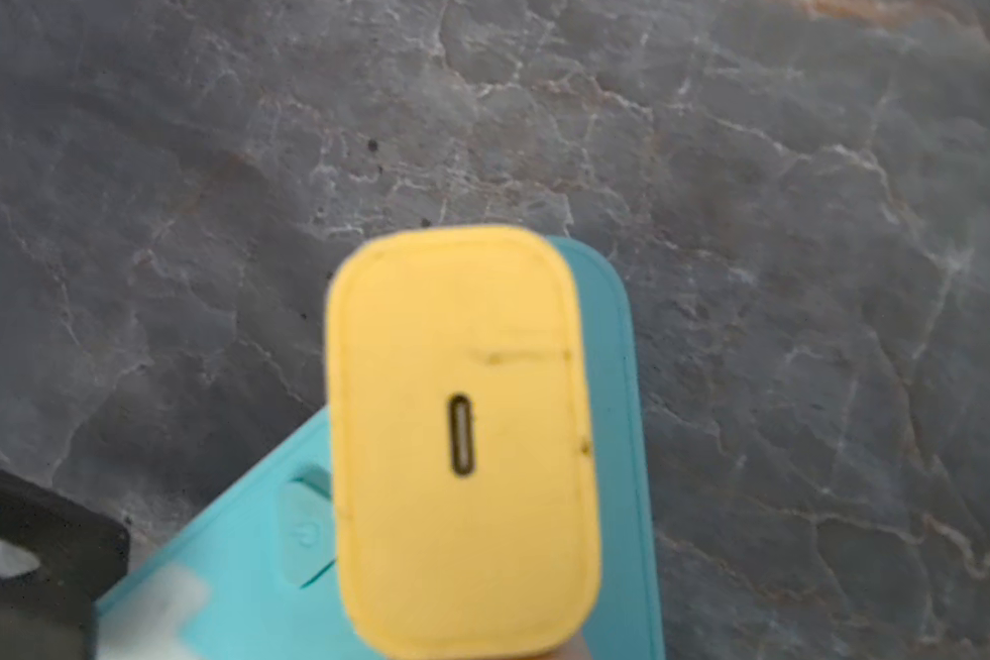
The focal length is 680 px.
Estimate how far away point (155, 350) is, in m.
0.163
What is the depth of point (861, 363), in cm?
13.3
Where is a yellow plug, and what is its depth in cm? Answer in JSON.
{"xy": [456, 368], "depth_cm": 7.1}
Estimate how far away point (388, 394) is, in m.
0.071
